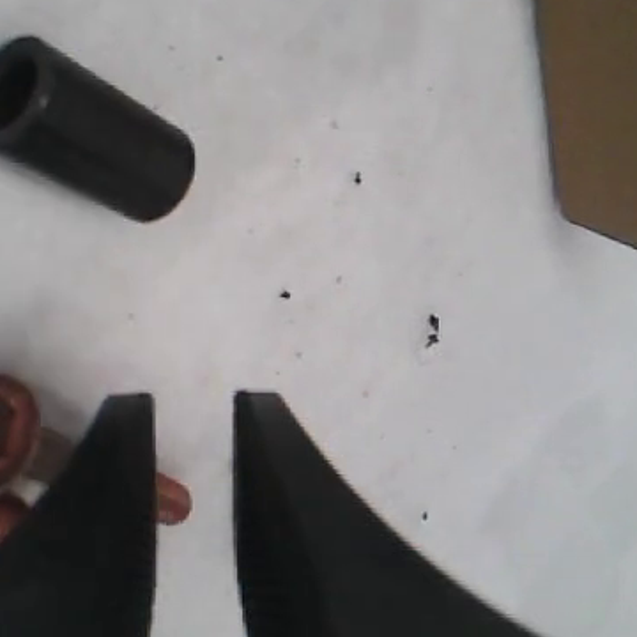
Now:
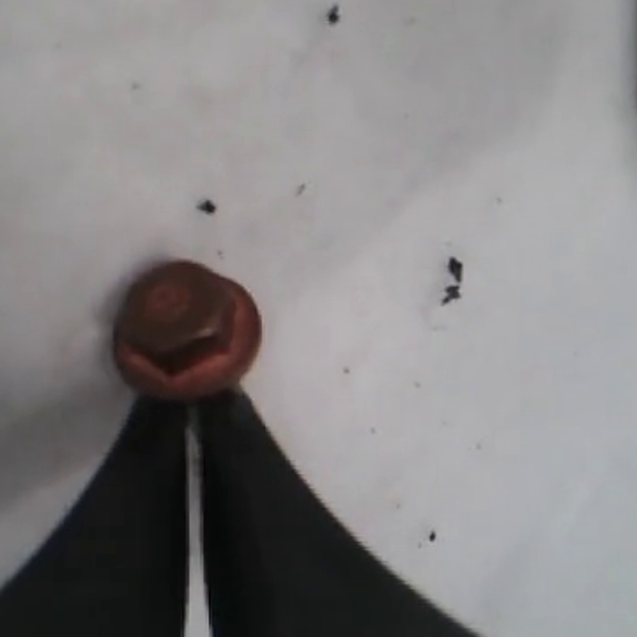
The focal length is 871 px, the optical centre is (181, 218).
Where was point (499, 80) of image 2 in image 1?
[458, 200]
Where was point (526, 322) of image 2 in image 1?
[484, 356]
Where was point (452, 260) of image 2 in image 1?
[431, 316]
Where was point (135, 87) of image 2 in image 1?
[251, 232]
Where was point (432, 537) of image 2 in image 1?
[425, 516]
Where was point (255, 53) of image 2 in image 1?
[315, 205]
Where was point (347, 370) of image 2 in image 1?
[366, 395]
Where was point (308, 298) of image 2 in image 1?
[342, 348]
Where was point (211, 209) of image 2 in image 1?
[287, 297]
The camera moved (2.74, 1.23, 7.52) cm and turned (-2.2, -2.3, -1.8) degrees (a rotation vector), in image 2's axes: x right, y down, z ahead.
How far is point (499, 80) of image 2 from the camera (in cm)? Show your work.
In image 1: (458, 200)
Lens distortion: small
Corrected for the turn = (458, 200) rotated by (2.2, 2.3, 1.8) degrees = (498, 175)
Parallax in y = 175 - 80 = 95 px
Pixels from centre = 175 - 218 = -43 px
Depth = (focal length × move down - pixels from centre × move ahead) / parallax = (871 × 1.23 - (-43) × 7.52) / 95 = (1071.33 - (-323.36)) / 95 = 1394.69 / 95 = 14.7 cm
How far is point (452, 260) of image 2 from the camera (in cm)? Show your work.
In image 1: (431, 316)
Lens distortion: small
Corrected for the turn = (431, 316) rotated by (2.2, 2.3, 1.8) degrees = (466, 292)
Parallax in y = 292 - 260 = 32 px
Pixels from centre = 292 - 218 = 74 px
Depth = (focal length × move down - pixels from centre × move ahead) / parallax = (871 × 1.23 - 74 × 7.52) / 32 = (1071.33 - 556.48) / 32 = 514.85 / 32 = 16.1 cm
